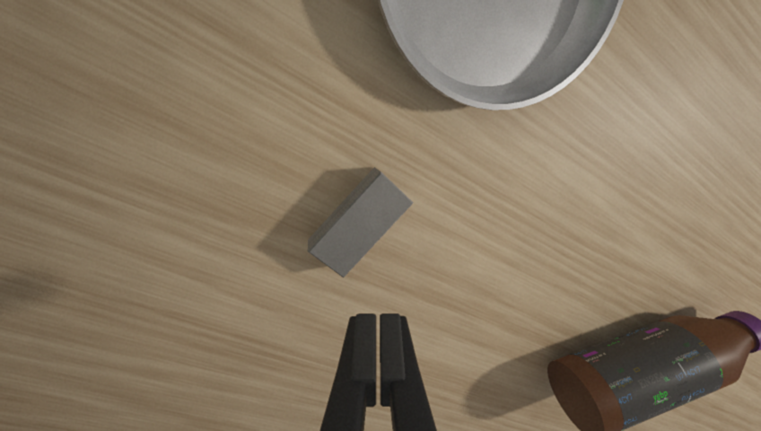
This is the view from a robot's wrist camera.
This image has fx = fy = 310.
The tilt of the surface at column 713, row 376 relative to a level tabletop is 15°.
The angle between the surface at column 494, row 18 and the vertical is 90°.
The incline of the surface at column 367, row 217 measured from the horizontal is 0°.
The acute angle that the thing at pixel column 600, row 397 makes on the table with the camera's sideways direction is 12°.
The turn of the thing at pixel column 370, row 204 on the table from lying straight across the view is 46°.
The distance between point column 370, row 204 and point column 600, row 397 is 205 millimetres.
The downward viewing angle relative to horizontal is 69°.
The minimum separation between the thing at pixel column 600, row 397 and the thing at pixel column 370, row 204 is 177 millimetres.
